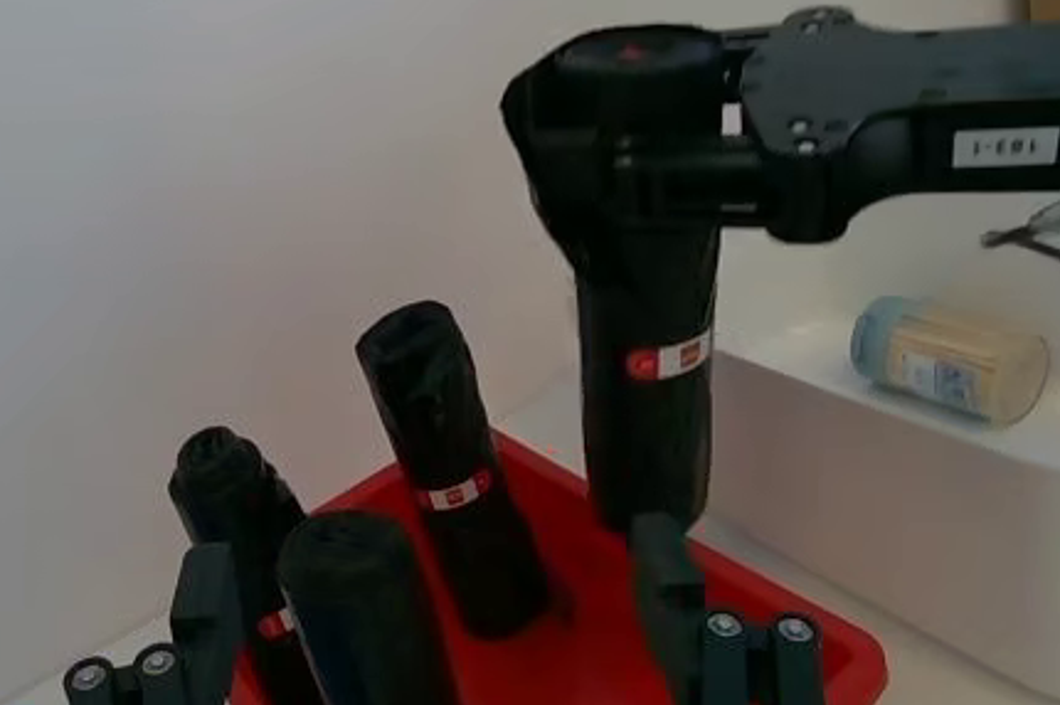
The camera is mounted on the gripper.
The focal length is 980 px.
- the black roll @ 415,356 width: 3.8 centimeters
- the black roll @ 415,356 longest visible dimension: 15.9 centimeters
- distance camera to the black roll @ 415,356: 39.2 centimeters
